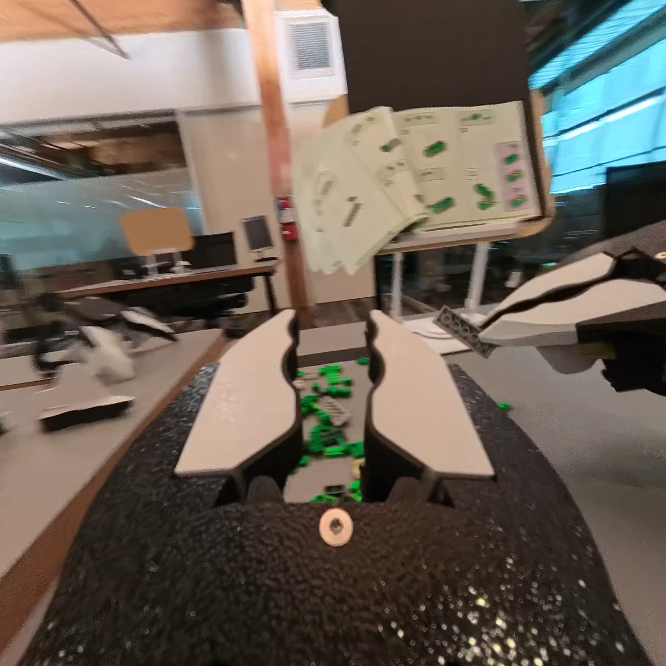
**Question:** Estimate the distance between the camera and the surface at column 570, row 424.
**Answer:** 9.6 inches.

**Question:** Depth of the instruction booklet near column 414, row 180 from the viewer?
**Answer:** 14.2 inches.

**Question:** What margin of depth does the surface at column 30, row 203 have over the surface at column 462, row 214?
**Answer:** 113.0 inches.

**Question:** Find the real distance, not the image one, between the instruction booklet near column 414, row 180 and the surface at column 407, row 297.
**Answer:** 136.3 inches.

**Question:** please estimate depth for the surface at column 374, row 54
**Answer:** 15.8 inches.

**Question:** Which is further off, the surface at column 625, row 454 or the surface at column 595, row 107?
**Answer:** The surface at column 595, row 107.

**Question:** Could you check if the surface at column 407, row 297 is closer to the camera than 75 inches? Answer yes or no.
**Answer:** No.

